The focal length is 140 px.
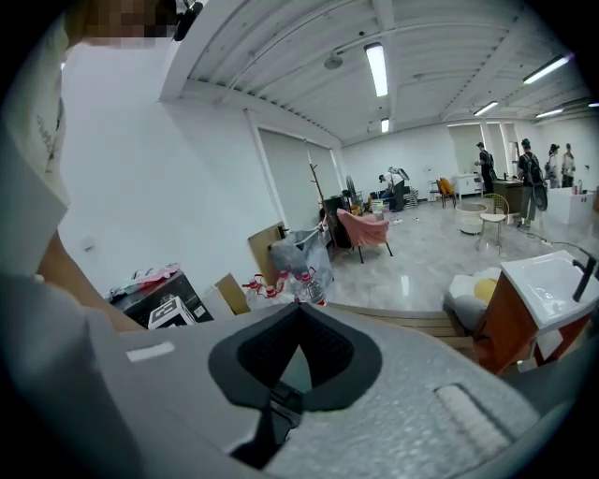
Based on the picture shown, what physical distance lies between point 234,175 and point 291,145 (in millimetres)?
1755

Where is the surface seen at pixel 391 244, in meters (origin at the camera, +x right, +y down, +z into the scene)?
(1.635, 0.174, 2.299)

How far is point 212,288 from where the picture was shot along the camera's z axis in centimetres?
106.8

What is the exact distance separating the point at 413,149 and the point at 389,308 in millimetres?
5193

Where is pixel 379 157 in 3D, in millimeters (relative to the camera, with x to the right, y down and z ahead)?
(2789, -2744, 4290)

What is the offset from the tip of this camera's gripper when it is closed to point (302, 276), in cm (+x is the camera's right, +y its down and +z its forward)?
(2.4, 30.5, 108.9)

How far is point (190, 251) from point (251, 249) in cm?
62.8

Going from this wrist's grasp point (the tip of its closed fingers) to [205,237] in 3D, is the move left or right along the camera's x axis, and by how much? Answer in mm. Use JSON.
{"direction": "left", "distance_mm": 838}

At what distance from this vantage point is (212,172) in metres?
1.197

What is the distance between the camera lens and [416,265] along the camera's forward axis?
157.5cm

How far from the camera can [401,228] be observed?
2716 millimetres

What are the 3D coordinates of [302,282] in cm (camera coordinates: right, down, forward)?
(1.7, 40.2, 117.4)

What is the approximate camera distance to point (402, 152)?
149.49 inches

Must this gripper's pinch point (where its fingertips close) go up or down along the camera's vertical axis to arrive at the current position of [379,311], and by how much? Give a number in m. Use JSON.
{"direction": "down", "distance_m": 0.635}

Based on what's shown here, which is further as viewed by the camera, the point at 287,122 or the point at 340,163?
the point at 340,163

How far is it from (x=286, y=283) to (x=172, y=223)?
1116 millimetres

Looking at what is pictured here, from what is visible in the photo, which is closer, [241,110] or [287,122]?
[241,110]

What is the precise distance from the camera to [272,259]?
171.0 centimetres

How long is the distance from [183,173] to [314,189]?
2666 mm

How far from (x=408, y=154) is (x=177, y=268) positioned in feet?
19.674

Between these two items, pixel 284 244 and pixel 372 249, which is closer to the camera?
pixel 284 244

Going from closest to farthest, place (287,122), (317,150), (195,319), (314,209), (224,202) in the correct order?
(195,319), (224,202), (287,122), (314,209), (317,150)

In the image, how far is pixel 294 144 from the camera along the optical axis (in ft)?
8.781

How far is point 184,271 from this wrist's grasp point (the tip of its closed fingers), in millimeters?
1277

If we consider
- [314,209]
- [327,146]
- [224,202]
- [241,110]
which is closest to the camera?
[224,202]

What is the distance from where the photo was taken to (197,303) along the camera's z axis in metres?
0.430

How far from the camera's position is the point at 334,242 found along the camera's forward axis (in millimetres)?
2491
